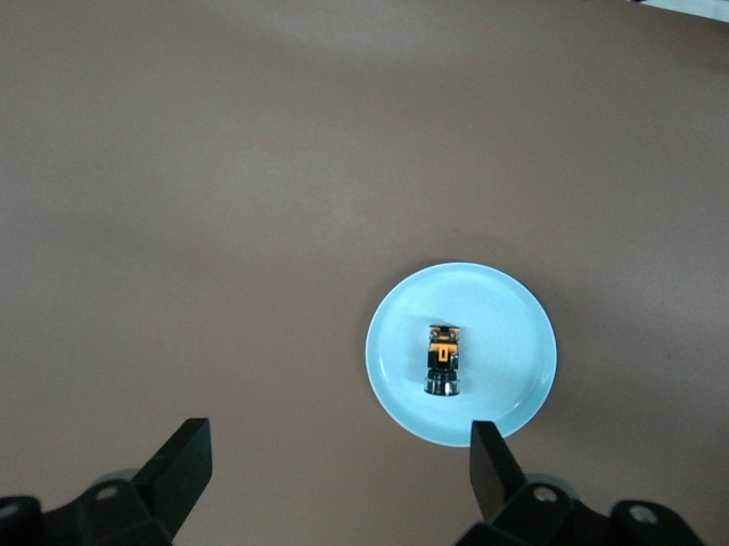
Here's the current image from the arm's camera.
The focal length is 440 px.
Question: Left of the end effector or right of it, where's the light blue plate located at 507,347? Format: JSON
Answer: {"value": "right"}

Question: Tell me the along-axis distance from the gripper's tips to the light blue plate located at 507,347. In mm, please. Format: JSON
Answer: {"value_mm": 273}

